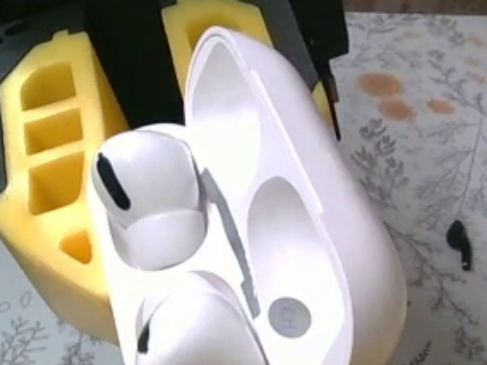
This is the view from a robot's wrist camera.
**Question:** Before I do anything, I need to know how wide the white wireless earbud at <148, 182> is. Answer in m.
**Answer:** 0.014 metres

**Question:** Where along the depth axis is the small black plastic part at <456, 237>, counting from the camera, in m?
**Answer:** 0.419 metres

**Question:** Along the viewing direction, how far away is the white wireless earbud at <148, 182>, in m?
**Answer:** 0.099 metres

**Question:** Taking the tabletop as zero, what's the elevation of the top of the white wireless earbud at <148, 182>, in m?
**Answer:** 0.222 metres

